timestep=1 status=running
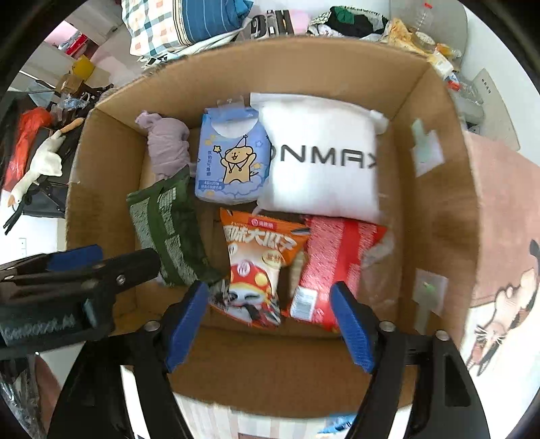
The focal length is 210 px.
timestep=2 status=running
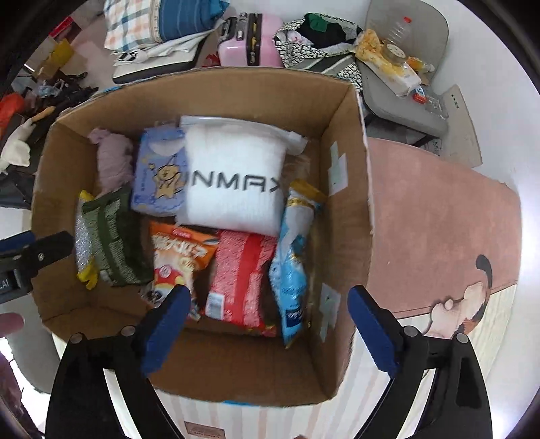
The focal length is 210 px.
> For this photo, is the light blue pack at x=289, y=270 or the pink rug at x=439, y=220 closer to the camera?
Between the pink rug at x=439, y=220 and the light blue pack at x=289, y=270, the nearer to the camera turns out to be the light blue pack.
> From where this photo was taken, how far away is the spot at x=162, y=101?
Along the camera's viewing axis, the spot at x=162, y=101 is 15.1 centimetres out.
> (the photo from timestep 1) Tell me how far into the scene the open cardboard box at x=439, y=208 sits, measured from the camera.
The open cardboard box at x=439, y=208 appears at a camera distance of 11.6 centimetres.
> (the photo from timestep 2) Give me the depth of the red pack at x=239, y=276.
The camera sees the red pack at x=239, y=276 at a depth of 17.6 centimetres.
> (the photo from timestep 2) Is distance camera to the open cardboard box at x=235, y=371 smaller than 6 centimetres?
no
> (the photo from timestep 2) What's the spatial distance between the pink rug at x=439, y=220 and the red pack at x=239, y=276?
Measured point to point, the pink rug at x=439, y=220 and the red pack at x=239, y=276 are 27.9 centimetres apart.
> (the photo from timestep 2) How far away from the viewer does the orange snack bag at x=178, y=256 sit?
Relative to the camera, the orange snack bag at x=178, y=256 sits at a depth of 17.8 centimetres.
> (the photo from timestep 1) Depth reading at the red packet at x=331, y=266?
Looking through the camera, the red packet at x=331, y=266 is about 14.7 centimetres away.
